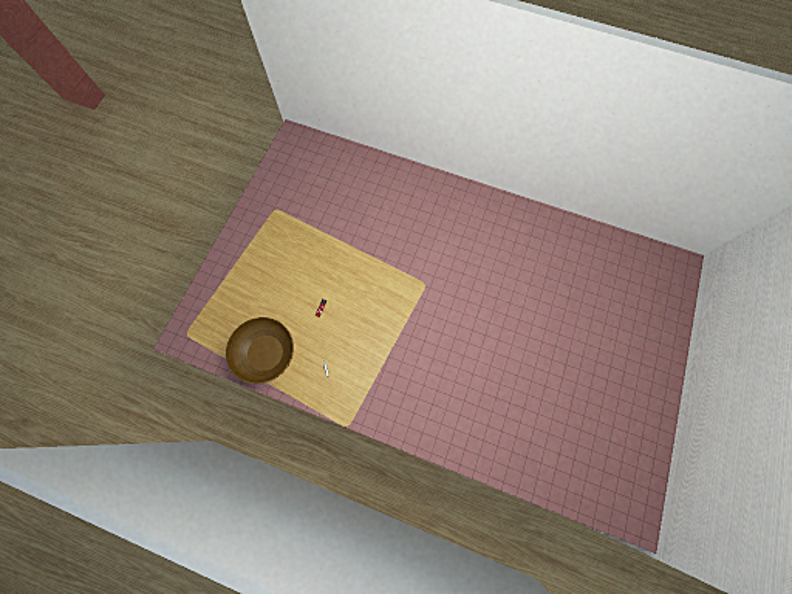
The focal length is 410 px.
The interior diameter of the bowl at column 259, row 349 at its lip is 160 millimeters.
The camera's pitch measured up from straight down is 18 degrees.
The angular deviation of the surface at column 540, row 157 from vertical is 0 degrees.
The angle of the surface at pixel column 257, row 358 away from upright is 89 degrees.
